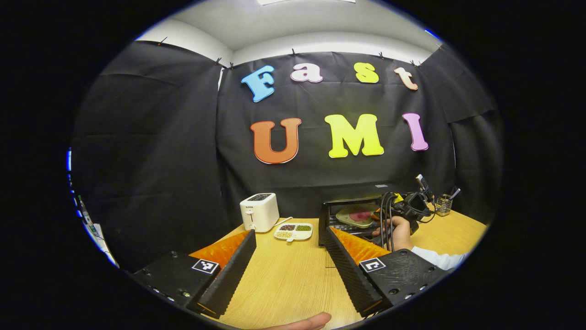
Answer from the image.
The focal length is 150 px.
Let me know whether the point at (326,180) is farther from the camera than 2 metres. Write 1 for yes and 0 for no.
0
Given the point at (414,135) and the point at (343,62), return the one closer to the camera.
point at (414,135)
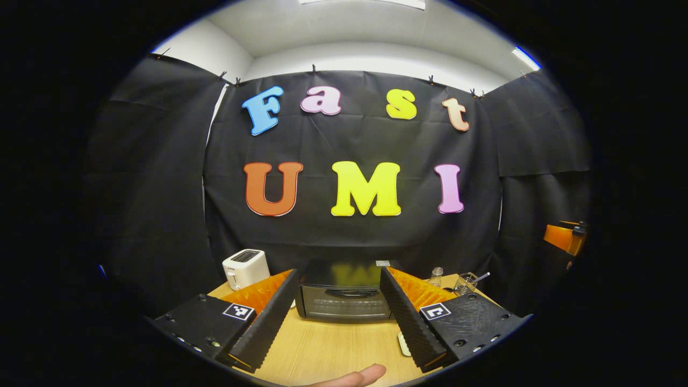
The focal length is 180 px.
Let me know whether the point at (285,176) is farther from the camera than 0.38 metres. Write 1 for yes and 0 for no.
1
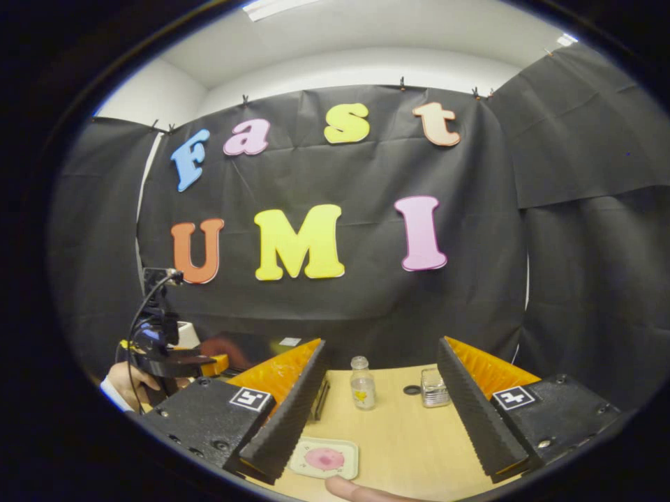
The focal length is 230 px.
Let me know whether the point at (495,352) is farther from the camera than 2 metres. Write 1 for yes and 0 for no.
0
